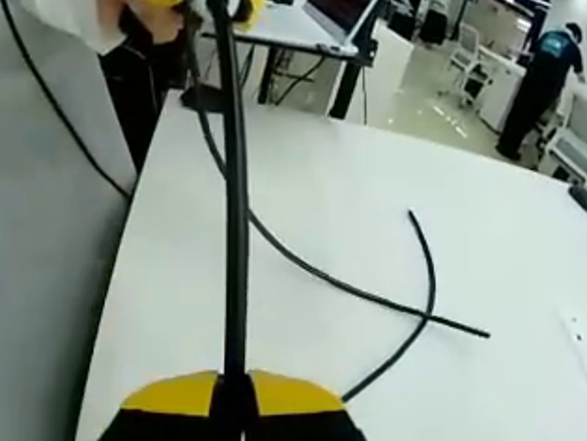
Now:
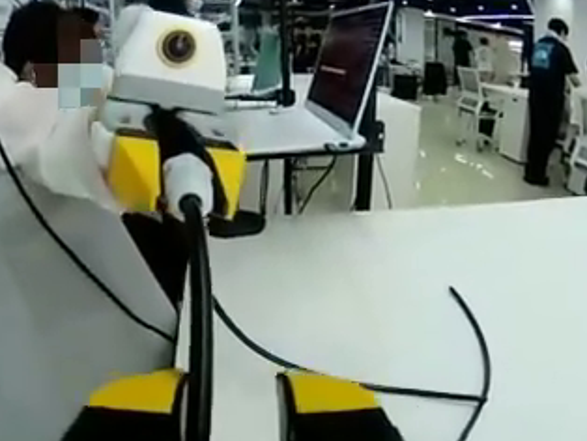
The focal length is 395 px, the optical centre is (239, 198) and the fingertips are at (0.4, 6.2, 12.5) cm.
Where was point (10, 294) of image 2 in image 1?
out of view
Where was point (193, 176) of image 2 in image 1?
out of view
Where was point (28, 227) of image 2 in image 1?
[9, 55]
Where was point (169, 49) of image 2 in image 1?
out of view
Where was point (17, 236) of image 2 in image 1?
out of view
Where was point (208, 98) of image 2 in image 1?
out of view
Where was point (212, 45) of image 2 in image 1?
out of view
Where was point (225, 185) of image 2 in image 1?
out of view
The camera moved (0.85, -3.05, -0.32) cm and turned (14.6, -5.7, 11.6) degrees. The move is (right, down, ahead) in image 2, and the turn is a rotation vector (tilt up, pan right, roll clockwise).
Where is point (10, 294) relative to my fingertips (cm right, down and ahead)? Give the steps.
Same point in image 1: out of view, so can't triangulate
Depth by eye ≈ 25.3 cm
Right of the camera ≈ -17.1 cm
Down from the camera ≈ 7.2 cm
Offset = (right, down, depth) − fingertips = (-17.1, 7.2, 25.3) − (0.4, 6.2, 12.5) = (-17.5, 1.0, 12.8) cm
Would closing now pinch that exact spot? no
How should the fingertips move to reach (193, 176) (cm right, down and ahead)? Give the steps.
Same point in image 1: out of view, so can't triangulate
Depth by eye ≈ 16.6 cm
Right of the camera = (x − centre x) × depth ÷ focal length = (193 − 239) × 16.6 ÷ 395 = -1.9 cm
Down from the camera = (y − centre y) × depth ÷ focal length = (176 − 198) × 16.6 ÷ 395 = -0.9 cm
Offset = (right, down, depth) − fingertips = (-1.9, -0.9, 16.6) − (0.4, 6.2, 12.5) = (-2.3, -7.1, 4.1) cm
Would closing now pinch that exact spot? no
